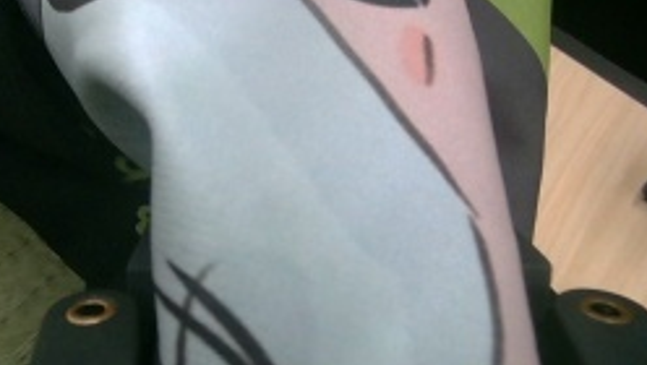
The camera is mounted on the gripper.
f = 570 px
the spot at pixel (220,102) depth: 0.063 m
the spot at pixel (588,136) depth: 0.501 m
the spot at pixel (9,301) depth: 0.303 m
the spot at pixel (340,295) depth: 0.060 m
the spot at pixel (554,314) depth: 0.076 m
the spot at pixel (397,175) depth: 0.063 m
